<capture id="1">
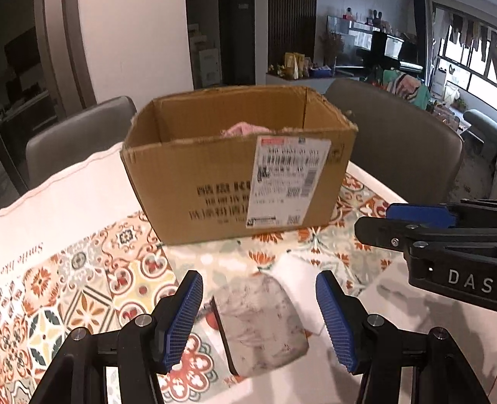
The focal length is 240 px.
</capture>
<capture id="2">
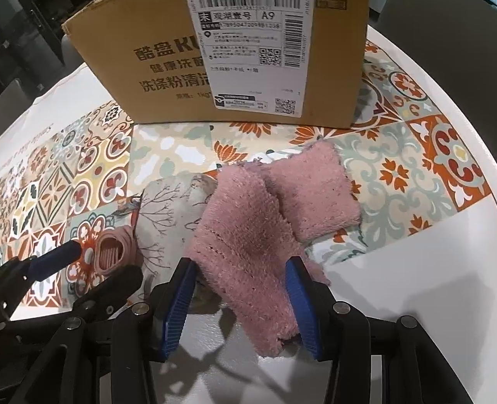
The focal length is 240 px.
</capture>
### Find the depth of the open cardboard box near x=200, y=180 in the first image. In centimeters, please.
22.4 cm

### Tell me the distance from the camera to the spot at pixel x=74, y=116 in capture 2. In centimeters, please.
30.3 cm

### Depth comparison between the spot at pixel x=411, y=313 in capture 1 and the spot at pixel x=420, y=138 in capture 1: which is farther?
the spot at pixel x=420, y=138 in capture 1

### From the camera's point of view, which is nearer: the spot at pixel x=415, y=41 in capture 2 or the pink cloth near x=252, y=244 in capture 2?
the pink cloth near x=252, y=244 in capture 2

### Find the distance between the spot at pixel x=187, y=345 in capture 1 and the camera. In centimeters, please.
20.1 cm

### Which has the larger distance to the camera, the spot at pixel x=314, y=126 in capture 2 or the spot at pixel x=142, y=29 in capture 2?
the spot at pixel x=314, y=126 in capture 2

